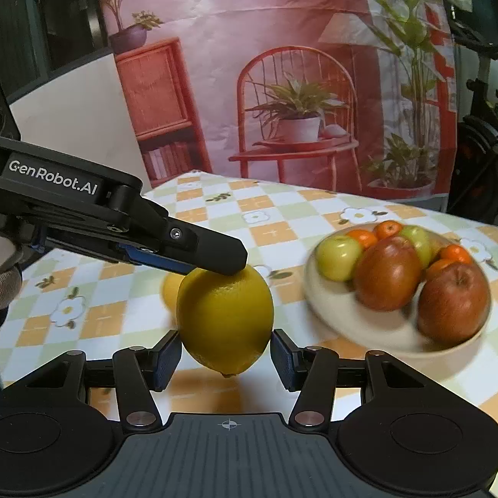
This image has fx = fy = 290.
From the camera's point of view, is the large lemon at pixel column 225, row 315 or the yellow lemon at pixel column 165, row 289 farther away? The yellow lemon
How wide does the large lemon at pixel column 225, row 315 measure? [millimetres] No need to be exact. About 46 millimetres
What distance separates the fruit plate at pixel column 393, row 332 from the camera? [millimetres] No need to be exact. About 206 millimetres
